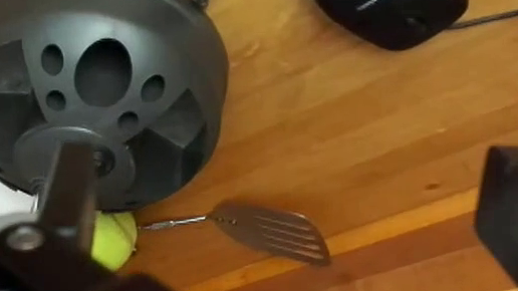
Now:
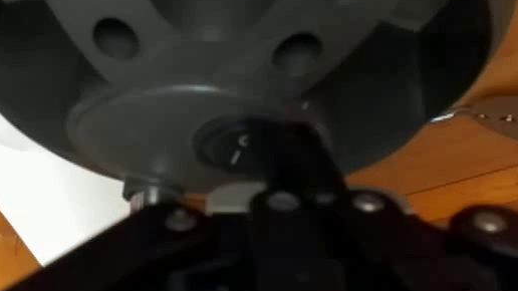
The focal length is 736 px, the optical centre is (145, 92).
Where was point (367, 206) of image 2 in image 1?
on the gripper
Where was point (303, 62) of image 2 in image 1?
[129, 125]
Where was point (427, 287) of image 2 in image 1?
on the gripper
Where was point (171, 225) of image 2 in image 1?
on the gripper
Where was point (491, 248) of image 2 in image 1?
on the gripper
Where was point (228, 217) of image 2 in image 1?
on the gripper
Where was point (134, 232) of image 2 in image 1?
on the gripper
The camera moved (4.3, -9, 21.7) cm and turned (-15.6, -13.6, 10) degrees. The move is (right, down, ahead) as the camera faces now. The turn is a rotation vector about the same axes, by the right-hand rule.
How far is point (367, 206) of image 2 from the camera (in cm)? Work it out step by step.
Same point in image 1: it moves with the camera, so can't triangulate
Depth ≈ 12.6 cm
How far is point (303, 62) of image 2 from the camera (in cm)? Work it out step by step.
Same point in image 1: (129, 125)
Lens distortion: small
Corrected for the turn = (129, 125) rotated by (15.6, 13.6, -10) degrees = (296, -93)
Disparity in y = -93 - 62 = -155 px
Pixels from centre = -93 - 92 = -185 px
Depth = (focal length × move down - pixels from centre × move ahead) / disparity = (736 × (-9) - (-185) × 21.7) / (-155) = (-6624 - (-4014.5)) / (-155) = -2609.5 / (-155) = 16.8 cm
